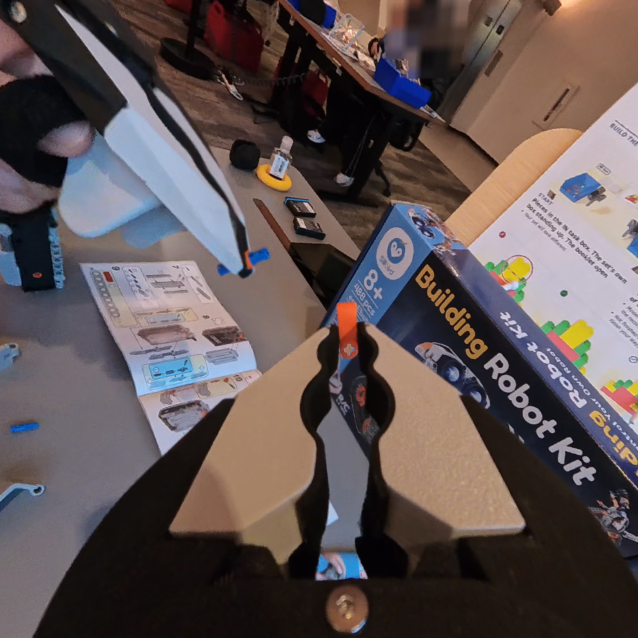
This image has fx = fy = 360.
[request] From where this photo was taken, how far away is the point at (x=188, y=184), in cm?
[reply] 15.1 cm.
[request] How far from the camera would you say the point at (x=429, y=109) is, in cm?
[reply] 245.4 cm.
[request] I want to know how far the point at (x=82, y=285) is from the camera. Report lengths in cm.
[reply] 41.1 cm.
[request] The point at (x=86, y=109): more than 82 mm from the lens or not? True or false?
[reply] True.
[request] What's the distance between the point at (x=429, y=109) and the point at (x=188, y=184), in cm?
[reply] 275.9 cm.
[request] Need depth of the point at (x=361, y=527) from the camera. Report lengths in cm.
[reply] 33.4 cm.
